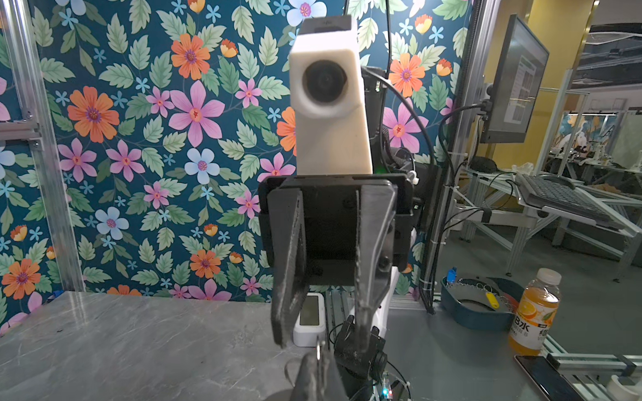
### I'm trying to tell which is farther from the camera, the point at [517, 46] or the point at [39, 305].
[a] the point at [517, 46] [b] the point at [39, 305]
[b] the point at [39, 305]

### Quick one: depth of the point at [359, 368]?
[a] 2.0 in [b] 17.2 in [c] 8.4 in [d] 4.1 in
[b] 17.2 in

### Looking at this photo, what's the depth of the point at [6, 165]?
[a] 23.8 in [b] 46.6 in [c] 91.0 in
[a] 23.8 in

